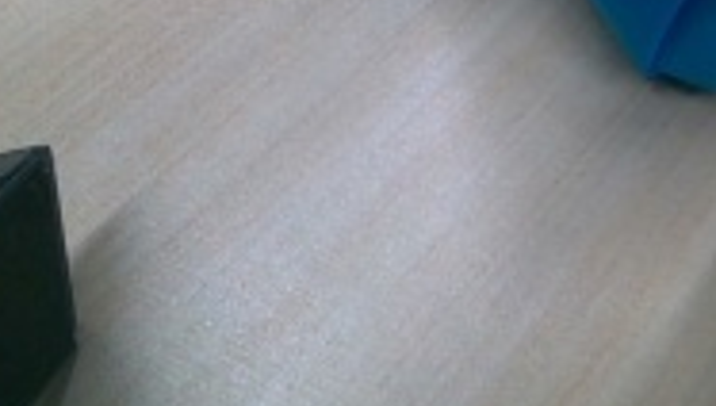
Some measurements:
Is the spot at pixel (580,155) nearer than 47 mm to the camera or not? Return a boolean. Answer: false
From this vantage point, how far off is the spot at pixel (281,74)? Answer in millimetres. Answer: 114 mm
Distance of the spot at pixel (400,323) from the lens? Answer in millimetres. Answer: 101 mm
